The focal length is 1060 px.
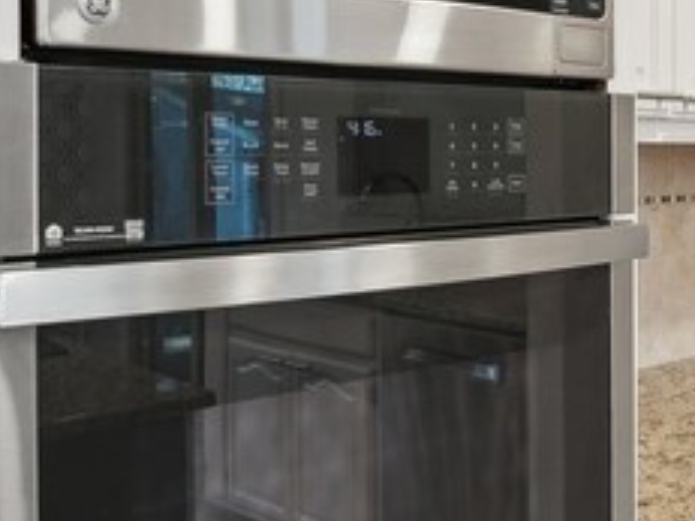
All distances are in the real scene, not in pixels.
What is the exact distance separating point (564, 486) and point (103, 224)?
1.89ft

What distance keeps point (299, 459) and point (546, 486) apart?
0.32 m

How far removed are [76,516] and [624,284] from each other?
2.05 ft

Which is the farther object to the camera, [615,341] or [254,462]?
[615,341]

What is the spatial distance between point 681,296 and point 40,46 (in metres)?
1.69

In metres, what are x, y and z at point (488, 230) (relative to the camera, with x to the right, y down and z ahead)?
(0.14, -0.03, 1.04)

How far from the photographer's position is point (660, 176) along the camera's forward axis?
212cm

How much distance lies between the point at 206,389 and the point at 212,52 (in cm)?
26

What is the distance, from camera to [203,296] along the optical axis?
85cm

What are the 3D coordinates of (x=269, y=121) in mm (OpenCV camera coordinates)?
(-61, -114, 874)

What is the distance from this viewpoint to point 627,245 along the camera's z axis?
1.14m

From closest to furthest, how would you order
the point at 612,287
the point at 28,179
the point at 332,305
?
the point at 28,179
the point at 332,305
the point at 612,287

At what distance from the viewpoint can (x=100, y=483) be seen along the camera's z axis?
32.8 inches

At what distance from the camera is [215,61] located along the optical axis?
87cm

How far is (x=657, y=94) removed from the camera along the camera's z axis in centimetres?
159

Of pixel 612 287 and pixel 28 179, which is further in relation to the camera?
pixel 612 287

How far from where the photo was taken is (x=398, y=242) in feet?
3.15

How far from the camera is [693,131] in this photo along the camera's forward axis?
1681 mm

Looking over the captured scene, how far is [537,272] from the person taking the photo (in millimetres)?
1065

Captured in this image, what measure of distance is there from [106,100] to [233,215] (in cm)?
13

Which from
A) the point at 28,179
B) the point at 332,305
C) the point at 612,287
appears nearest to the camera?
the point at 28,179

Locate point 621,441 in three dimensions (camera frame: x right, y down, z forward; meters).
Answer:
(0.31, 0.20, 1.18)

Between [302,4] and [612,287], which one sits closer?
[302,4]
